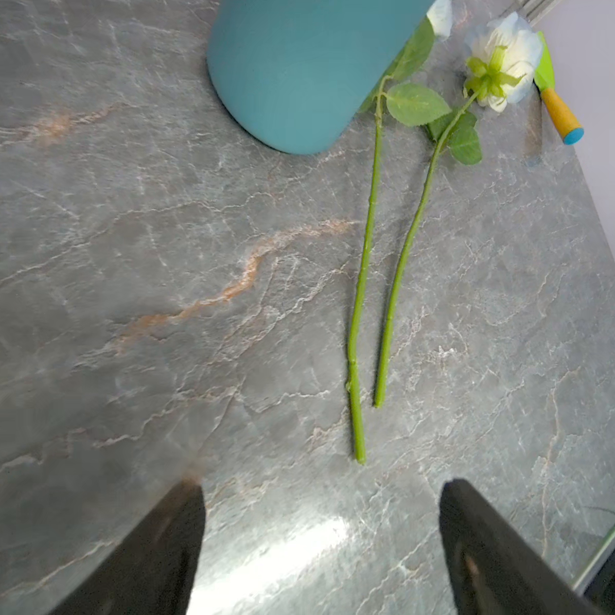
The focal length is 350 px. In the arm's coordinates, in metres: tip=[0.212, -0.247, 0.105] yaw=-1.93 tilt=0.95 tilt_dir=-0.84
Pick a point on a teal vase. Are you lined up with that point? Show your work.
Teal vase: pixel (300, 56)
Going straight down, the gripper lands at: (215, 470)
Gap right in the image ≈ 0.005 m
Gap up in the image ≈ 0.186 m
Image right, in the arm's axes = (cos(yaw), sin(yaw)) = (cos(-1.93), sin(-1.93)) = (-0.352, -0.936)
Image up, in the arm's axes = (-sin(yaw), cos(yaw)) = (0.936, -0.352)
Move = gap right * image right + gap up * image up = 0.005 * (-0.352, -0.936) + 0.186 * (0.936, -0.352) = (0.172, -0.070) m
New position = tip + move = (0.212, -0.247) + (0.172, -0.070) = (0.384, -0.317) m
Length of the move = sqrt(0.172^2 + (-0.070)^2) = 0.186 m
Lined up (within 0.02 m)? 0.186 >= 0.02, so no
